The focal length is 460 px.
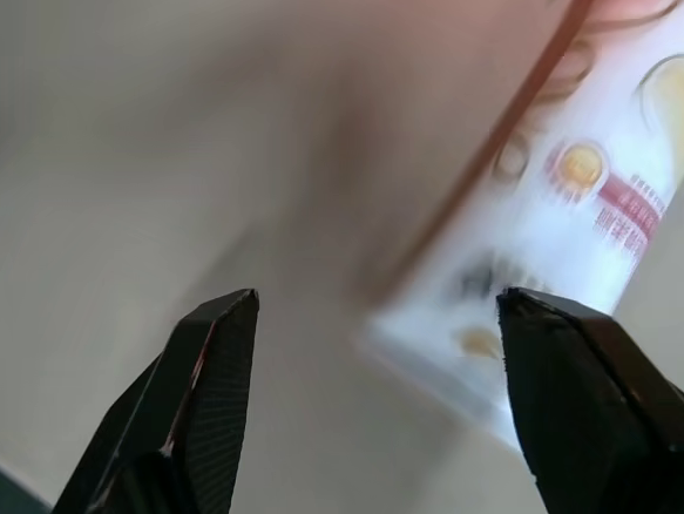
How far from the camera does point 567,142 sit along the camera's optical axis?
0.13 meters

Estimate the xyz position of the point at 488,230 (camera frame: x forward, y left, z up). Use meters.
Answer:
(0.126, -0.040, 0.007)

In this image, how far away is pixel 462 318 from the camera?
0.395 feet

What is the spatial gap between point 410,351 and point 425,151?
5.6 centimetres

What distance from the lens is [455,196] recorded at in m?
0.13

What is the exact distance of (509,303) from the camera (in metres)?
0.10

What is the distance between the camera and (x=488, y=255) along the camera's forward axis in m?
0.12

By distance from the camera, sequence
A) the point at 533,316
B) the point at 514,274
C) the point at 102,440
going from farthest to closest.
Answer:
the point at 514,274
the point at 533,316
the point at 102,440

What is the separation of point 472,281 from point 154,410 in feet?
0.29

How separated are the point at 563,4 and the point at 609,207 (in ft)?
0.21

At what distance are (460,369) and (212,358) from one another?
0.07 m

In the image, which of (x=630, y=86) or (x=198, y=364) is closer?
(x=198, y=364)

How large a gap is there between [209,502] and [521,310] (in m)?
0.07

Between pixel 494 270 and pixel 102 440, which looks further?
pixel 494 270

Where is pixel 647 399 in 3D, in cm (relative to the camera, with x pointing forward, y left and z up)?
(6.2, -4.1, -1.9)

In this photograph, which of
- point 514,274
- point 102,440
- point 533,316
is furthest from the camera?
point 514,274

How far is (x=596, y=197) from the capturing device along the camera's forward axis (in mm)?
130

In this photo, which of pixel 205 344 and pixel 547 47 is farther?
pixel 547 47

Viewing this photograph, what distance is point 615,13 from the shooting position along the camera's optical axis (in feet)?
0.46

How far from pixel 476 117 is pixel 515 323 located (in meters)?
0.07

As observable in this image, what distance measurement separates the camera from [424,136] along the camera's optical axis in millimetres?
132

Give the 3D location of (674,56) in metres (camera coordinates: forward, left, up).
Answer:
(0.141, -0.100, 0.061)

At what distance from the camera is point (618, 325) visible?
0.239 feet
